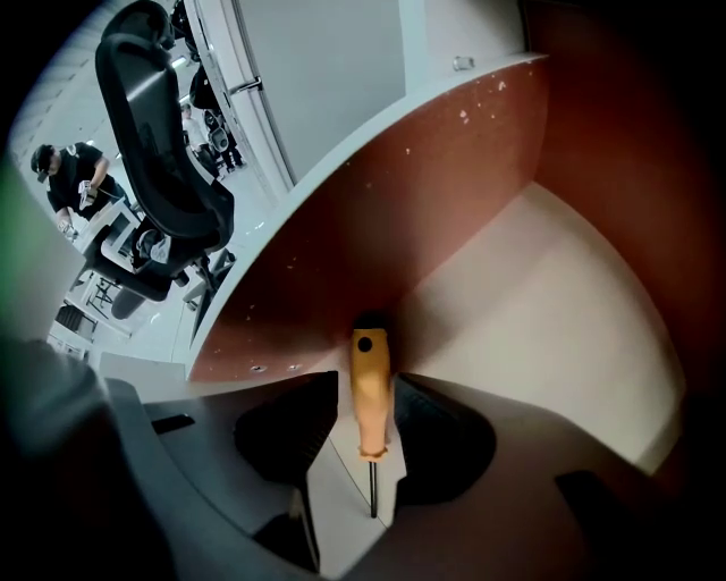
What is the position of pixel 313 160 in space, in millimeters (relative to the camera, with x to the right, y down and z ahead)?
(-124, -308, 343)

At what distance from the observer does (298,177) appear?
356mm

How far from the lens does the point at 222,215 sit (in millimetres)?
440

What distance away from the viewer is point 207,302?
61.5 cm

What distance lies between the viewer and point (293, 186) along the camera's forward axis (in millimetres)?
365

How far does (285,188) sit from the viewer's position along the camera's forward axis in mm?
353

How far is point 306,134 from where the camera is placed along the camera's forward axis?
0.290 m

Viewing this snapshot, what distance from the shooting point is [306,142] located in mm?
304

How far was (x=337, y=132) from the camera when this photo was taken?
318 mm

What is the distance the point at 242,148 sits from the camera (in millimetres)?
534
